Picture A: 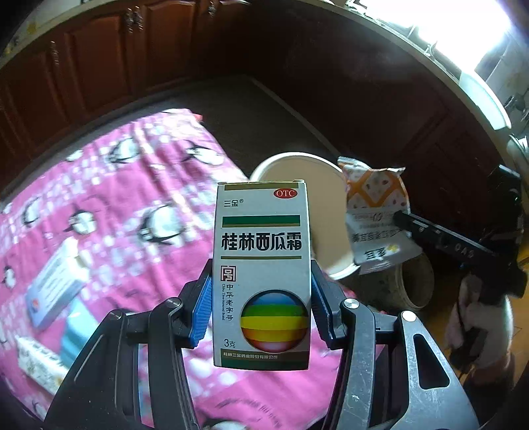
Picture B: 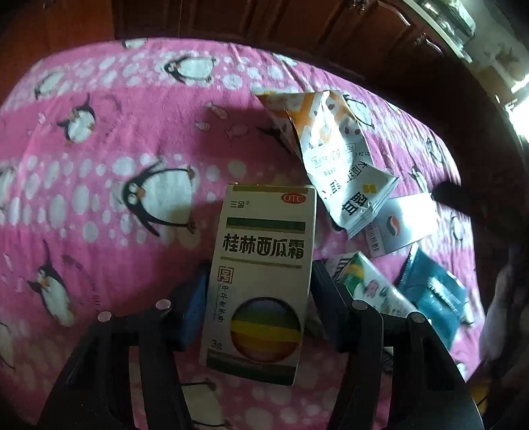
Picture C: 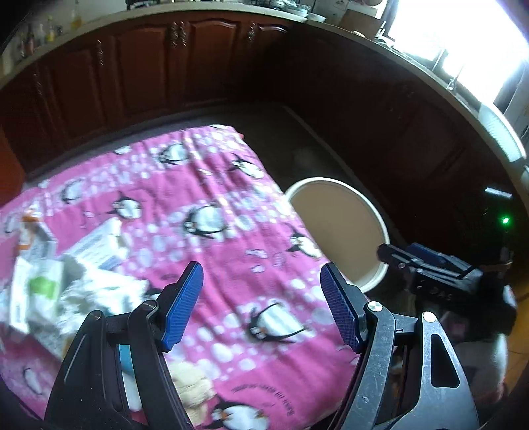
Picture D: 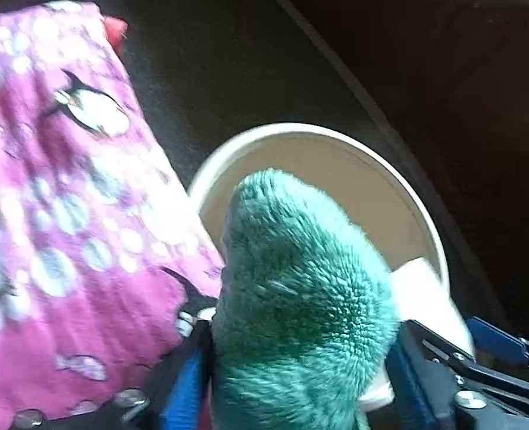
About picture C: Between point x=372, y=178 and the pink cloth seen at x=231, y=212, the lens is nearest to the pink cloth seen at x=231, y=212.
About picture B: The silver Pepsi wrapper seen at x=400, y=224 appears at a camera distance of 15.7 cm.
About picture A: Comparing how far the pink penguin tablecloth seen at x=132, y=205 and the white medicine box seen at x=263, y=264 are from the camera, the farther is the pink penguin tablecloth.
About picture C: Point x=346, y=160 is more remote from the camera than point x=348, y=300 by 106.1 cm.
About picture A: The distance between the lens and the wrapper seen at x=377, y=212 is 19.3 cm.
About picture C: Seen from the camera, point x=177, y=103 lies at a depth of 103.8 cm.
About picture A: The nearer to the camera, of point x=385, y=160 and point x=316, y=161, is point x=316, y=161.
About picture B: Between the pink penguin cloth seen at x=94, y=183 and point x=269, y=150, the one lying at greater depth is point x=269, y=150.
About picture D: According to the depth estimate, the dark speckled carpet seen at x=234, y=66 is 101.4 cm from the camera.
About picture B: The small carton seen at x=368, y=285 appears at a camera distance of 11.0 cm.
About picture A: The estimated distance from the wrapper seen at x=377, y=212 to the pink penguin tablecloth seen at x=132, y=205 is 27.5 cm.
